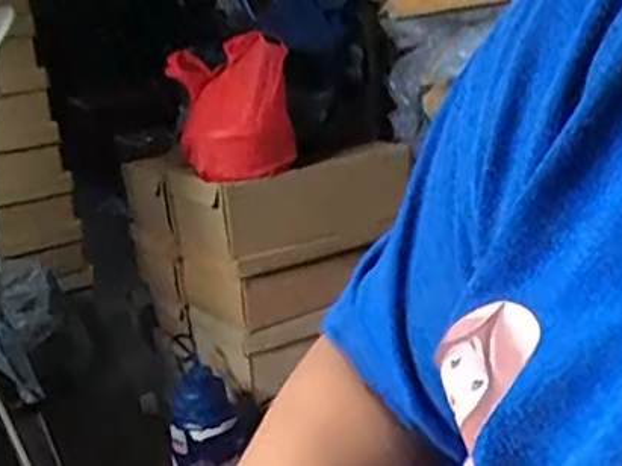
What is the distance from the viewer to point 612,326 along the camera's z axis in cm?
19.8

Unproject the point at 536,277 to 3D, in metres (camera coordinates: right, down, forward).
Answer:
(0.059, 0.012, 0.225)

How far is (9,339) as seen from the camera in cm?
103.4

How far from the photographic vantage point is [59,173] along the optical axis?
77.24 inches

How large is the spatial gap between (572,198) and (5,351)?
36.91 inches

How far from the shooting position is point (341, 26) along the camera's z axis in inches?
47.40

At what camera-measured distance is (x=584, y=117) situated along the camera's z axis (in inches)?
8.30

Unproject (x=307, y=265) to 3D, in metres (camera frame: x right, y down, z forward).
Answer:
(-0.004, 0.046, 1.189)

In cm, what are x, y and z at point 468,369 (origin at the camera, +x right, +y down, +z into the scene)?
(4.1, 3.6, 22.4)

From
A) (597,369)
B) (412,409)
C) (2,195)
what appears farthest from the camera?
(2,195)

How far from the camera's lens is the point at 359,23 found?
123.6cm

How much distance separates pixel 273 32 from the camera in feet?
3.559

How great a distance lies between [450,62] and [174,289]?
21.47 inches

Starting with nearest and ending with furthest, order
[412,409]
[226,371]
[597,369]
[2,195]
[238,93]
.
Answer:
[597,369], [412,409], [238,93], [226,371], [2,195]

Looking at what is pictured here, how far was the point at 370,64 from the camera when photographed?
1.266m

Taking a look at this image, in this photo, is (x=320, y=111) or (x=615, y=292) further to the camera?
(x=320, y=111)

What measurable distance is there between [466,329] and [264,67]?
88.1cm

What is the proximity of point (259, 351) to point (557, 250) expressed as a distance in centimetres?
95.5

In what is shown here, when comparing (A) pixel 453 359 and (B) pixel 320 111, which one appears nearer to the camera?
(A) pixel 453 359

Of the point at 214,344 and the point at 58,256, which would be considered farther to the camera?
the point at 58,256

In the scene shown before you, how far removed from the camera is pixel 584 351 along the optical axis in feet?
0.652

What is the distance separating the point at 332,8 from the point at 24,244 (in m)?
1.021

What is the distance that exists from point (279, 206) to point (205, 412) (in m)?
0.299
